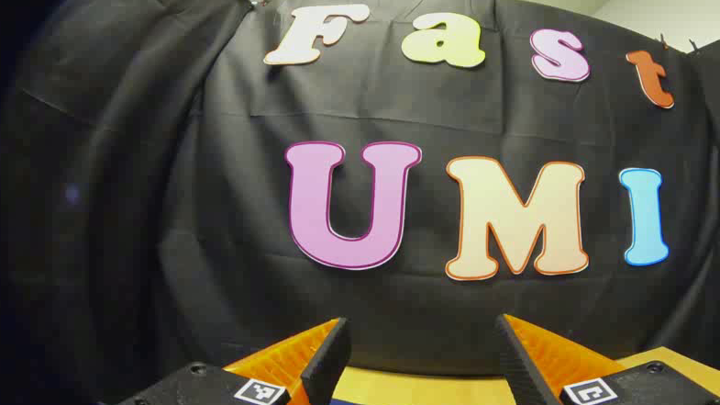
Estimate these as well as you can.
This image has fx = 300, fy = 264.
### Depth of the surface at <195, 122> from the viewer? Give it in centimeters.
77.3 centimeters

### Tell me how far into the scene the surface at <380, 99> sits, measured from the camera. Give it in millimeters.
674 millimeters

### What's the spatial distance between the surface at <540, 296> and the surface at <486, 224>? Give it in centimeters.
26.0 centimeters

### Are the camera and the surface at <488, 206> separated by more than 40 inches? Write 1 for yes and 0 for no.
0

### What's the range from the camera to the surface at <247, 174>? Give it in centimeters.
72.5 centimeters

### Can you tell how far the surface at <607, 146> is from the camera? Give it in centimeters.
55.5 centimeters

